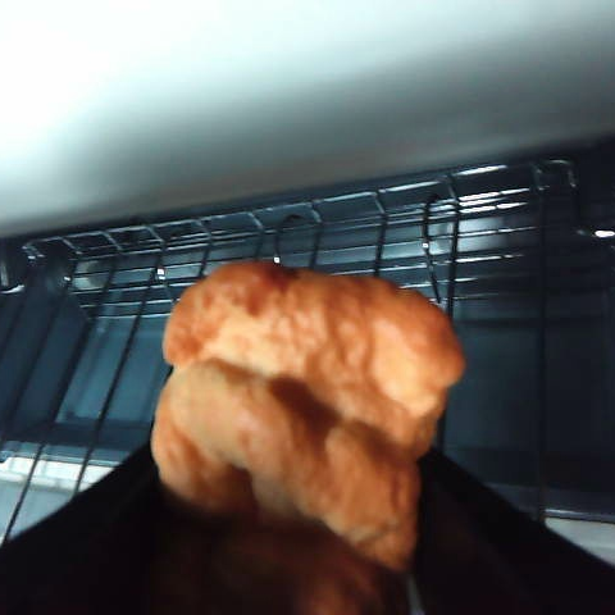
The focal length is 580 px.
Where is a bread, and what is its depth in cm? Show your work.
Position in the image: (303, 400)
Edge pixels: (174, 366), (432, 437)
Span in the image = √((432 − 174)² + (437 − 366)²) = 268 px
True span ≈ 4.3 cm
Distance = focal length × true span ÷ span in the image = 580 × 4.3 ÷ 268 = 9.3 cm
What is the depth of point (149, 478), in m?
0.097
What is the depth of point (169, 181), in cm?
10.9
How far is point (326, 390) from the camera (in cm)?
8.8
